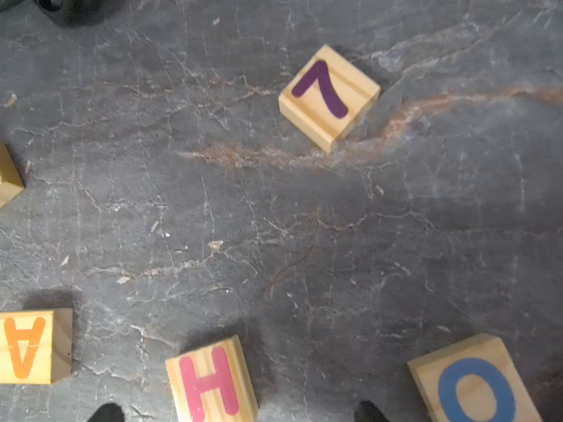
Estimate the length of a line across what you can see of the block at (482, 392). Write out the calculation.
Actual size: about 3.1 cm
Edges: (431, 416), (519, 376)
Size in the image = sqrt((519 - 431)^2 + (416 - 376)^2) = 97 px
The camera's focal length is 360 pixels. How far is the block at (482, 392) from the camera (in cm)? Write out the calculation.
Distance from the camera = focal length * actual size / size in the image = 360 * 3.1 / 97 = 11.5 cm
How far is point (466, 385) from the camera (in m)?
0.124
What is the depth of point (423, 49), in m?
0.159
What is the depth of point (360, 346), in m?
0.146
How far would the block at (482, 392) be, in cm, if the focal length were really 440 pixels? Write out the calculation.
Distance from the camera = focal length * actual size / size in the image = 440 * 3.1 / 97 = 14.1 cm
